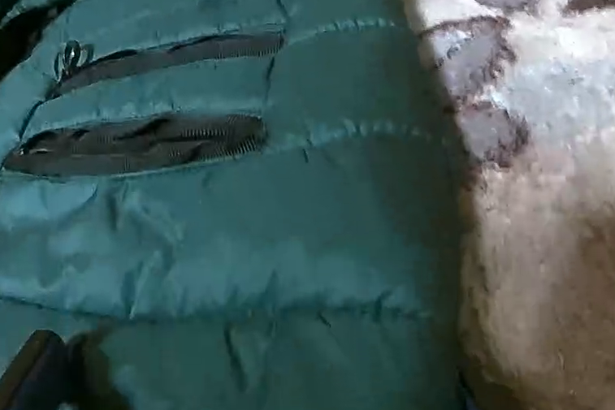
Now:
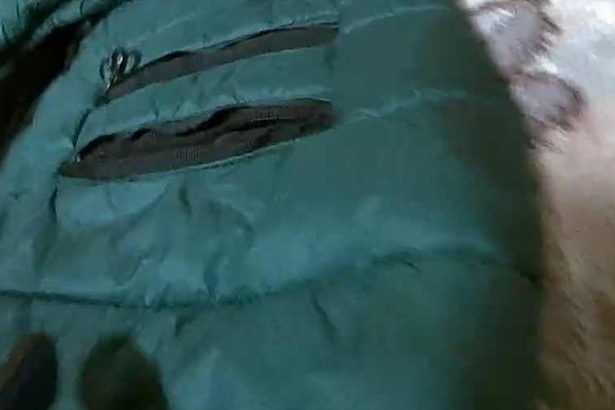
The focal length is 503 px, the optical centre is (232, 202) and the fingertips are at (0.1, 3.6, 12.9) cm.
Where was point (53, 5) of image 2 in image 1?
out of view
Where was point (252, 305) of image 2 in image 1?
[165, 327]
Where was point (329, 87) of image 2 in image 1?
[264, 104]
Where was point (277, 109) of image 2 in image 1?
[210, 123]
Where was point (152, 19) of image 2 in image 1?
[112, 13]
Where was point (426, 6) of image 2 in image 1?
[373, 23]
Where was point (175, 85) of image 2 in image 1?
[119, 85]
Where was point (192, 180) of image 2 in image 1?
[118, 189]
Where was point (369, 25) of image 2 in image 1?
[312, 38]
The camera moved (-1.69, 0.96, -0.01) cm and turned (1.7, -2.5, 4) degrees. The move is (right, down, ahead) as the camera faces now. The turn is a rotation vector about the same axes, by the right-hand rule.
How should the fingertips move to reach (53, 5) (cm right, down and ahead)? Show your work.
Same point in image 1: out of view, so can't triangulate
Estimated depth: about 29.5 cm
Right of the camera: about -11.7 cm
Down from the camera: about -12.9 cm
Offset = (right, down, depth) - fingertips = (-11.7, -12.9, 29.5) - (0.1, 3.6, 12.9) = (-11.8, -16.5, 16.6) cm
Between the fingers? no
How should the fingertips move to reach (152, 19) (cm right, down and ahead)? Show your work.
Same point in image 1: (112, 13)
Lens distortion: too large to triangulate
Estimated depth: about 23.9 cm
Right of the camera: about -4.0 cm
Down from the camera: about -9.2 cm
Offset = (right, down, depth) - fingertips = (-4.0, -9.2, 23.9) - (0.1, 3.6, 12.9) = (-4.1, -12.8, 11.0) cm
Between the fingers? no
